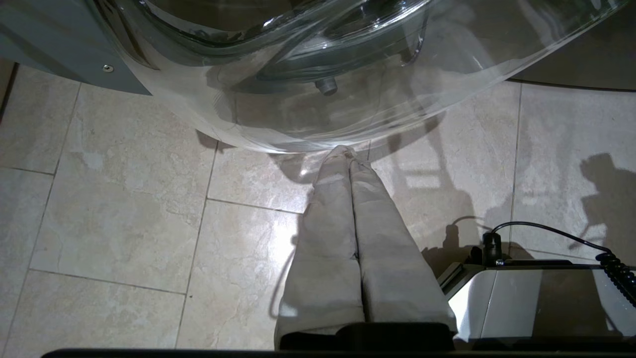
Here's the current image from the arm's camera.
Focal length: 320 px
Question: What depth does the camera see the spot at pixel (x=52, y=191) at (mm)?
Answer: 712mm

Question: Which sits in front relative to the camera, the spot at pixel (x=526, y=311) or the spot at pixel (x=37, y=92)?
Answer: the spot at pixel (x=526, y=311)

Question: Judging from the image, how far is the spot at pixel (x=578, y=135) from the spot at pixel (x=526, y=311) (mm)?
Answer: 529mm

